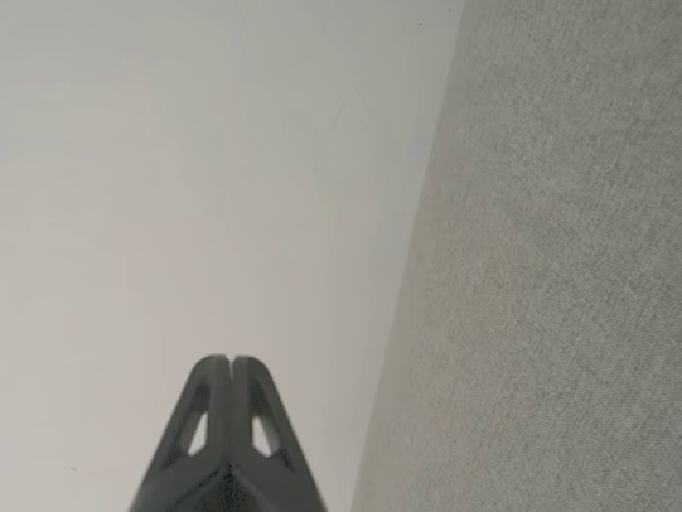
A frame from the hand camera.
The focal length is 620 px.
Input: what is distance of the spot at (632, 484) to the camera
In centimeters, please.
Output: Close to 20.2 centimeters.
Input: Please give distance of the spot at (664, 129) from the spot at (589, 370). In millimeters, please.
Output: It's about 81 millimeters.
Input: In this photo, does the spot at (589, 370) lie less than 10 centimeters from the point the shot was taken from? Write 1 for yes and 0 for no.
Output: 0
